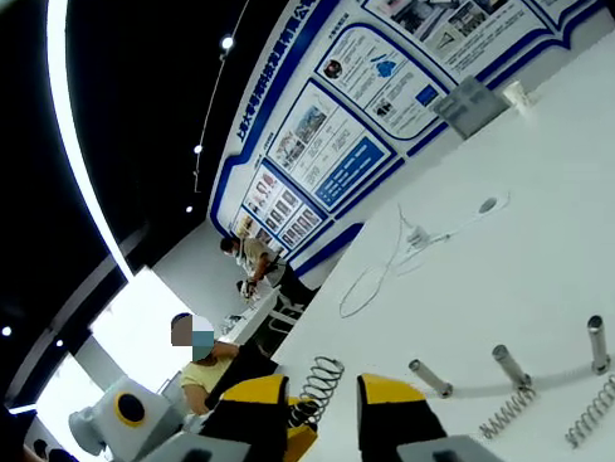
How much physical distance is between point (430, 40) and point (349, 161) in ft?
4.736

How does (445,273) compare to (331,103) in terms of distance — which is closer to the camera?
(445,273)

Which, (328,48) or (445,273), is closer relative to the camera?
(445,273)

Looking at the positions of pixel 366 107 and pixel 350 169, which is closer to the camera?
pixel 366 107

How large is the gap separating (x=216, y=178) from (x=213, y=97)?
1.497 metres

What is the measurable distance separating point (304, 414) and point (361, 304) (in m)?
0.463

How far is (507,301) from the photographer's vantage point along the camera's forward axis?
21.7cm

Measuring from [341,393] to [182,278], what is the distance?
4662 millimetres

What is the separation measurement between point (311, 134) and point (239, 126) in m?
1.034

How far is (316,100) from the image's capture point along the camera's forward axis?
2.321 meters

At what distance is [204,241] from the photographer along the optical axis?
4852mm

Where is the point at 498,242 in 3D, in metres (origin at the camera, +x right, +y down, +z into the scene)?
(0.268, 0.011, 0.303)

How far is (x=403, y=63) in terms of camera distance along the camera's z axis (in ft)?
5.512

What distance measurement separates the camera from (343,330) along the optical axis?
523mm

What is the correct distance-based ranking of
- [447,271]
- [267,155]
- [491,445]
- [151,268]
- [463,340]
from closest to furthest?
[491,445], [463,340], [447,271], [267,155], [151,268]

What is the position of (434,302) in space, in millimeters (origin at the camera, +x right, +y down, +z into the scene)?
(182, 101, 339)

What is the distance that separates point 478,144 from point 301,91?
81.26 inches

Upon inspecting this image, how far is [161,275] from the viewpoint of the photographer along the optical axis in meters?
4.197

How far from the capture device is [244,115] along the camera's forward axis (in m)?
2.900

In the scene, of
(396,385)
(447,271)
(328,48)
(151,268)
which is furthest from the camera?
(151,268)

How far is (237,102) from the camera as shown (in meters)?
2.834

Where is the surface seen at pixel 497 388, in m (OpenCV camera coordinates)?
(0.160, 0.131, 0.151)

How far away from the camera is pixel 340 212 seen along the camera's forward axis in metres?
3.086
